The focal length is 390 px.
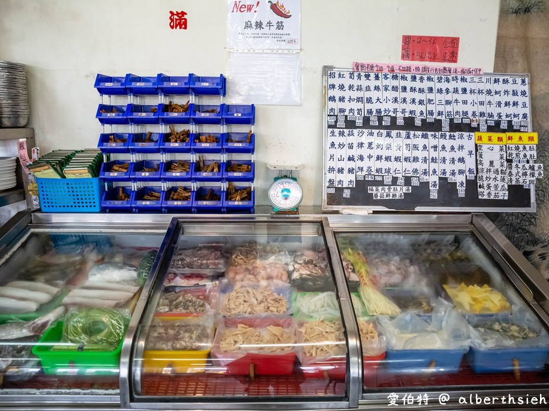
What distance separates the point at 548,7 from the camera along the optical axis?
2.96 meters

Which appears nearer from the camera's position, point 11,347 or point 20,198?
point 11,347

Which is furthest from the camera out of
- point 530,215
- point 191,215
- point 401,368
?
point 530,215

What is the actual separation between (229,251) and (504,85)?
2.44 m

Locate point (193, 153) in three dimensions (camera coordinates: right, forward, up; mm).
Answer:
(-573, 2737, 370)

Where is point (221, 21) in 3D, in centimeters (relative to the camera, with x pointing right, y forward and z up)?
(-39, 287, 137)

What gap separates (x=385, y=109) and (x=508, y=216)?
142 cm

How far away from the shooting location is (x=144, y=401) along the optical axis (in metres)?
1.73

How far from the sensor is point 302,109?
298 centimetres

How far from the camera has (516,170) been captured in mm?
2886

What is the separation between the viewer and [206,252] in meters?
2.51

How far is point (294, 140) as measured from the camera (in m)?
3.02

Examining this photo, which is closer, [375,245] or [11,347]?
[11,347]

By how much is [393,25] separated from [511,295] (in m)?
2.06

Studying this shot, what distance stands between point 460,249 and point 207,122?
1.96 metres

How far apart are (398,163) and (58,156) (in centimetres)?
244

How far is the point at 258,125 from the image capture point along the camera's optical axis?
300 centimetres

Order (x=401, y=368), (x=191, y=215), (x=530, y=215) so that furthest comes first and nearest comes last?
(x=530, y=215) → (x=191, y=215) → (x=401, y=368)

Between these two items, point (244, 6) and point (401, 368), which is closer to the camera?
point (401, 368)

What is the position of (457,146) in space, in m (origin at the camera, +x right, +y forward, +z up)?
(1.38, 2.87, 0.45)

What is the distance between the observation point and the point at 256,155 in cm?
305

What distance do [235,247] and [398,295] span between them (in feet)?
3.50

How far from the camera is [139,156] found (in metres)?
2.92
